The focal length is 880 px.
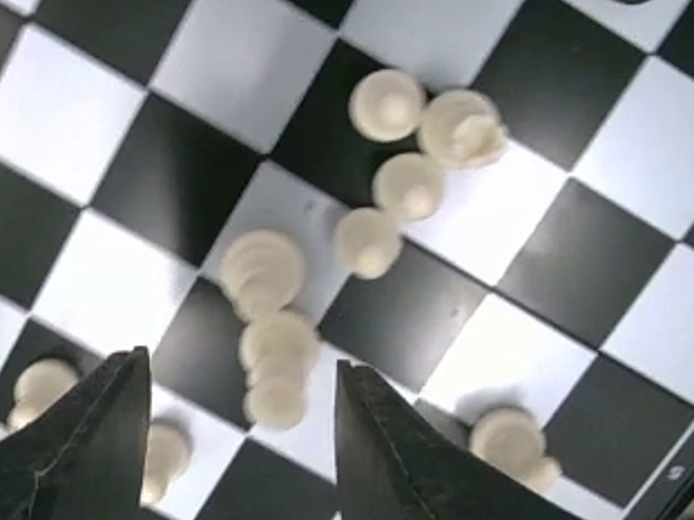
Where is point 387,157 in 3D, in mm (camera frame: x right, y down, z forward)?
(9, -24, 205)

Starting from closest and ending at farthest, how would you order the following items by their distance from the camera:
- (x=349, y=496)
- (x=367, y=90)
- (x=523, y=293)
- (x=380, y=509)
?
(x=380, y=509) → (x=349, y=496) → (x=367, y=90) → (x=523, y=293)

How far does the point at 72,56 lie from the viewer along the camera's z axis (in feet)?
0.643

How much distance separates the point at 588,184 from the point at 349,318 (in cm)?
6.4

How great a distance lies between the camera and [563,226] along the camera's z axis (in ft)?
0.696

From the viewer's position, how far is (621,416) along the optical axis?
22.5 centimetres

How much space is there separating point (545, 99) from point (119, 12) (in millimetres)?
99

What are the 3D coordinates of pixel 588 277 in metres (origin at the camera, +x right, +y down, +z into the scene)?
(0.057, 0.004, 0.216)

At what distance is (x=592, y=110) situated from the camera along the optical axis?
0.675 ft

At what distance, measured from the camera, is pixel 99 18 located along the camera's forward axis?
194 millimetres

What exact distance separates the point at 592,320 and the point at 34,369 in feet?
0.450

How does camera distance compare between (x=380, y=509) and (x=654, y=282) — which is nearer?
(x=380, y=509)

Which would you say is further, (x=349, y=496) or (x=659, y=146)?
(x=659, y=146)

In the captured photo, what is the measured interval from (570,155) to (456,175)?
26 mm

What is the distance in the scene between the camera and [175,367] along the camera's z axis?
0.216 m

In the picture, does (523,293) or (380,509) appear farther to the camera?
(523,293)

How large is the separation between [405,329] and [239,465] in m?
0.056

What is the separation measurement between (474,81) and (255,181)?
2.16 inches

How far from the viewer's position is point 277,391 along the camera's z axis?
0.585 ft

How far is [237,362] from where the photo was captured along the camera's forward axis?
21.6 cm

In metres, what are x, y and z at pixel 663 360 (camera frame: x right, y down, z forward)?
(0.077, 0.025, 0.222)

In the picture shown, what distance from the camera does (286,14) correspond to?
0.645 ft

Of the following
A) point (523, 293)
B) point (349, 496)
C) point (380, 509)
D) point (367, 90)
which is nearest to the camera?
point (380, 509)
